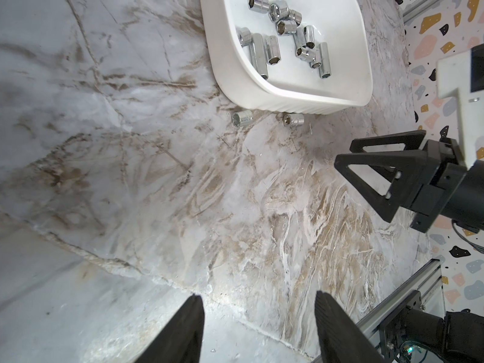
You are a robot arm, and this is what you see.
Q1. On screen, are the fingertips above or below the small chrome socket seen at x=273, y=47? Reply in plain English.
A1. The fingertips appear below the small chrome socket seen at x=273, y=47 in the image.

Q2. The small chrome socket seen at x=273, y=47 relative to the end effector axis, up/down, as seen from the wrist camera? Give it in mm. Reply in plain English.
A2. Just 121 mm up.

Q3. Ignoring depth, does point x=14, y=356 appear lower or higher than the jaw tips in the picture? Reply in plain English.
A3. Point x=14, y=356 is lower in the picture.

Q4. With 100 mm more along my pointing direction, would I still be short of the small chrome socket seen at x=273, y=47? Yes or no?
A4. Yes.

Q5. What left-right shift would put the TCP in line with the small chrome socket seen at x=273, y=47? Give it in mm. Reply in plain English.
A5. 16 mm right, more or less.

